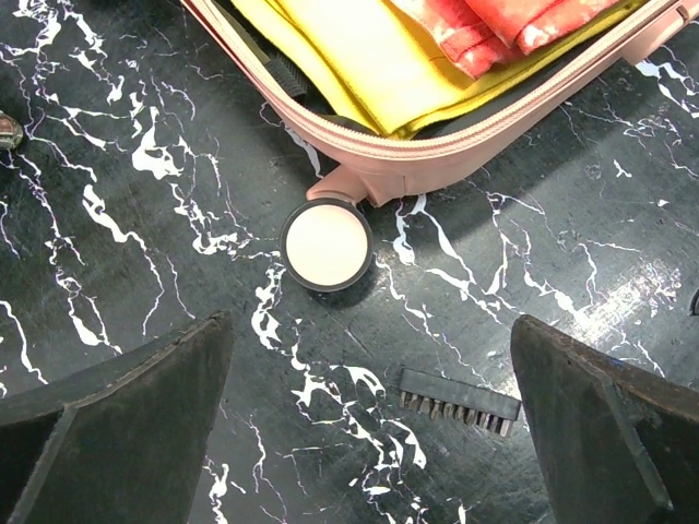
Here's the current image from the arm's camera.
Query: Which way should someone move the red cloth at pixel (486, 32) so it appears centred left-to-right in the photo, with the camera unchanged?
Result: left
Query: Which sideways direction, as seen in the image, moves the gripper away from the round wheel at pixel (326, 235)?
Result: right
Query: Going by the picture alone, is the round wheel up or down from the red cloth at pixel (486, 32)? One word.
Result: down
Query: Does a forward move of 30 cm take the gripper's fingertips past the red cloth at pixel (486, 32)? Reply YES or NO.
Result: YES
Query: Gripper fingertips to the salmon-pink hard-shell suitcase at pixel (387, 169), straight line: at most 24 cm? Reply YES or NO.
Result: YES
